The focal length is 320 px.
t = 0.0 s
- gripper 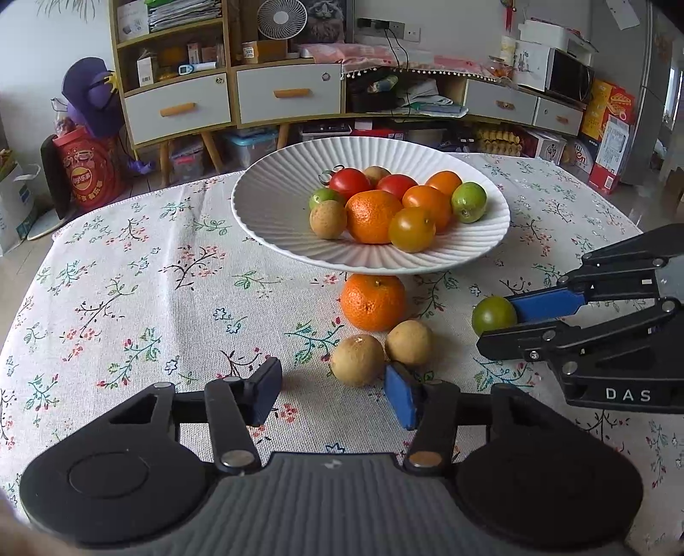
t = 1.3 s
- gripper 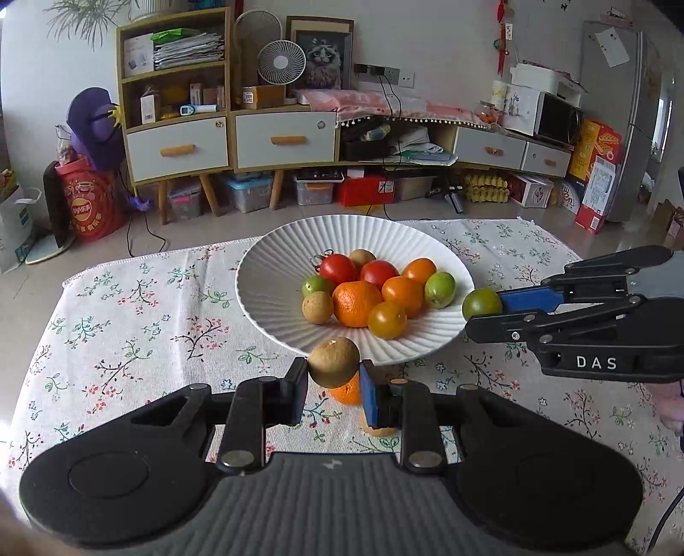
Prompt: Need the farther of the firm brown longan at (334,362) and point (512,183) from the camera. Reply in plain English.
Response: Probably point (512,183).

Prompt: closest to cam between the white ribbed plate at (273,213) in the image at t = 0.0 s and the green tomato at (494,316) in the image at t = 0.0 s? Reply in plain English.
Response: The green tomato is in front.

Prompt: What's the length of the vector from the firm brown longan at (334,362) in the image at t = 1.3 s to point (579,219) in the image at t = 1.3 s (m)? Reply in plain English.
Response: It comes to 2.047 m.

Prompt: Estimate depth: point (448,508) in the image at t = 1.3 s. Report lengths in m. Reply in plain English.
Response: I'd estimate 0.045 m.

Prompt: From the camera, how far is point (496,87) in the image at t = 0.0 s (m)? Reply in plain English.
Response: That's 1.043 m.

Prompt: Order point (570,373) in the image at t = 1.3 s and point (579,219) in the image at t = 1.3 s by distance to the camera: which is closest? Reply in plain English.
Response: The closer one is point (570,373) in the image at t = 1.3 s.

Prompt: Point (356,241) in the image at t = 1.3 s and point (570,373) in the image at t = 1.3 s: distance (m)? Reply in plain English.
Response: ~0.264 m

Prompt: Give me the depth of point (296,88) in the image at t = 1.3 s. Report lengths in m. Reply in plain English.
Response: Point (296,88) in the image at t = 1.3 s sits about 1.111 m away.

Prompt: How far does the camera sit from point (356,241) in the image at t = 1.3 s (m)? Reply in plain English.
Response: Around 0.344 m.

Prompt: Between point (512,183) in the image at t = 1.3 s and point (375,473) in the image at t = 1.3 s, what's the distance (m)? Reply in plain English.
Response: About 1.858 m, straight-line.

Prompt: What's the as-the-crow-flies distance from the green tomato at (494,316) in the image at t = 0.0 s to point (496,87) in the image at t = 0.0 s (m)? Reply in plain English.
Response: Close to 1.413 m.

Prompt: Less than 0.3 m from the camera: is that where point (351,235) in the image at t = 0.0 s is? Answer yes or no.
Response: Yes

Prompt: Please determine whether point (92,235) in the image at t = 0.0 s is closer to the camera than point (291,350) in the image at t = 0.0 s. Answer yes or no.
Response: No

